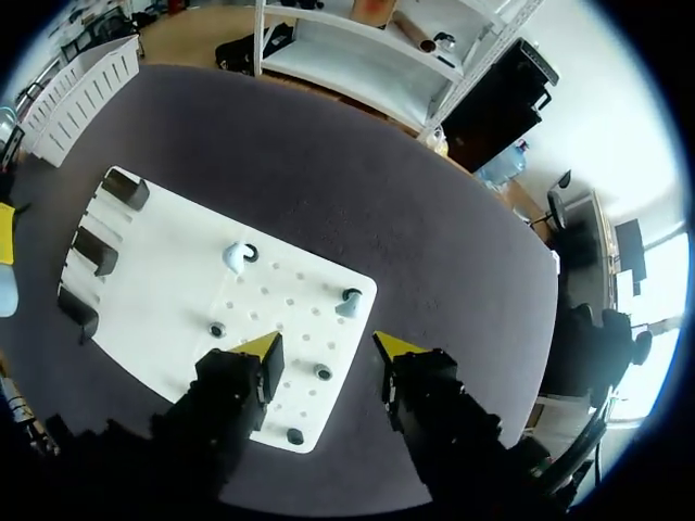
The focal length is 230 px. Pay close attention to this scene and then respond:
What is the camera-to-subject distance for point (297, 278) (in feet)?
0.55

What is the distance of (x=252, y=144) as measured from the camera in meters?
0.19

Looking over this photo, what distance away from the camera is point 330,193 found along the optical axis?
19.8cm

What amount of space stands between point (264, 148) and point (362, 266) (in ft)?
0.47

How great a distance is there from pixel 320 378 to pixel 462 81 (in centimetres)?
125.6

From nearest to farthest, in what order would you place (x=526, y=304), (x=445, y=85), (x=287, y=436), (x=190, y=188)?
(x=287, y=436), (x=190, y=188), (x=526, y=304), (x=445, y=85)

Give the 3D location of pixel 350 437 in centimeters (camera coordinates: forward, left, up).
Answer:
(14.9, -1.4, -15.8)

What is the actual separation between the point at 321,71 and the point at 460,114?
89.4 cm

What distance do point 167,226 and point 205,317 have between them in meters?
0.08

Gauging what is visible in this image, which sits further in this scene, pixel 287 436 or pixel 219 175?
pixel 219 175

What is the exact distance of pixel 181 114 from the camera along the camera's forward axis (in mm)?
183

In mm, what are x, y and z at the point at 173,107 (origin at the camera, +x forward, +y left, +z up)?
(183, 193, 174)

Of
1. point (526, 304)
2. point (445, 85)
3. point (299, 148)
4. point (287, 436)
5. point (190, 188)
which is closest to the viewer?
point (287, 436)

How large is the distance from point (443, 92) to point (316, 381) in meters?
1.63

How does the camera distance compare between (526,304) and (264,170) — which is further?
(526,304)

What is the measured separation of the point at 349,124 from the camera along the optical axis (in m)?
0.23

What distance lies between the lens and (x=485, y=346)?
200 mm

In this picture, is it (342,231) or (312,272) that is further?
(342,231)

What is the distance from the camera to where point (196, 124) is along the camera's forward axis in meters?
0.18

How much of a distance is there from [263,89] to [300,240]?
198 millimetres

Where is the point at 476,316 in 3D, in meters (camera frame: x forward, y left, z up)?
(0.205, -0.152, -0.068)

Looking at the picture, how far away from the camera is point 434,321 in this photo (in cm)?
19.1

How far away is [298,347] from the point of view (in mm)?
155
